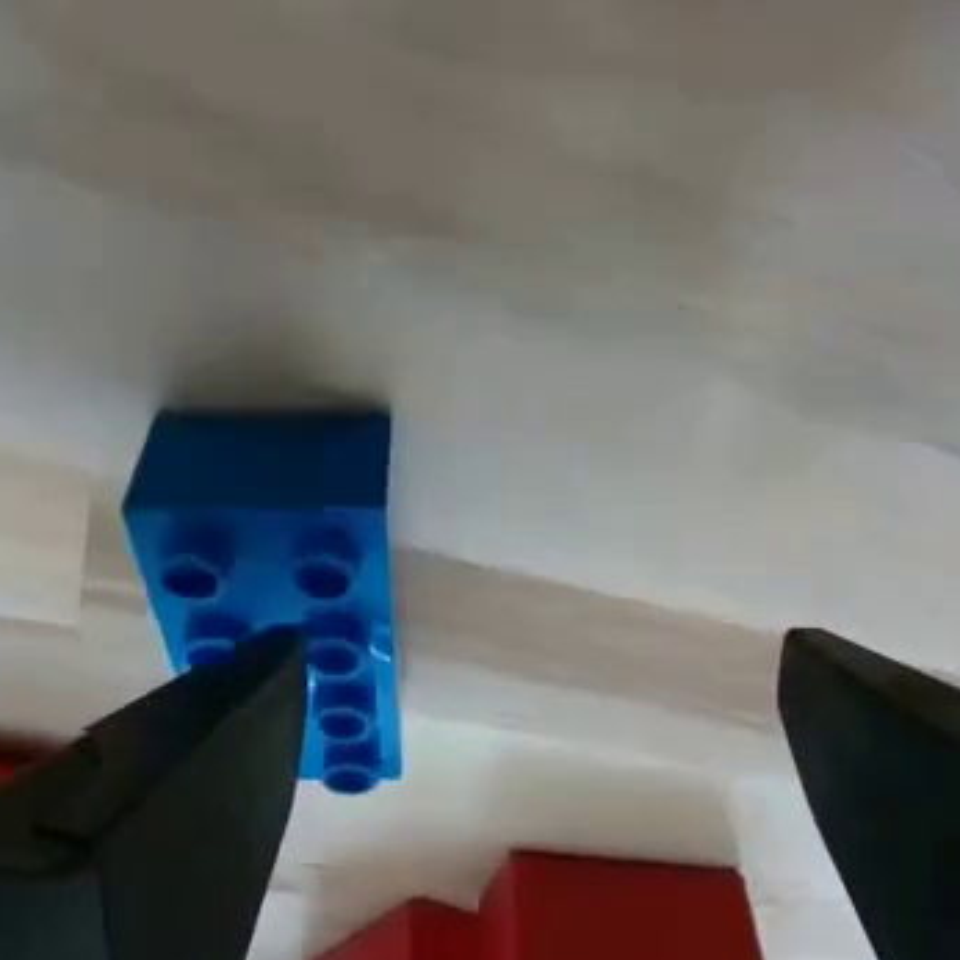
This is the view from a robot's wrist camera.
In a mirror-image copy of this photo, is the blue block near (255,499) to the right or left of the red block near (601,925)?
right
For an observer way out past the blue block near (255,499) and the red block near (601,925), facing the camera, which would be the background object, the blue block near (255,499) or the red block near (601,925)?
the blue block
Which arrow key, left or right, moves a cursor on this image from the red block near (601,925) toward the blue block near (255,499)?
left
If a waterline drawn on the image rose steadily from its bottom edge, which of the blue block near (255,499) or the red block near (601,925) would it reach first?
the red block
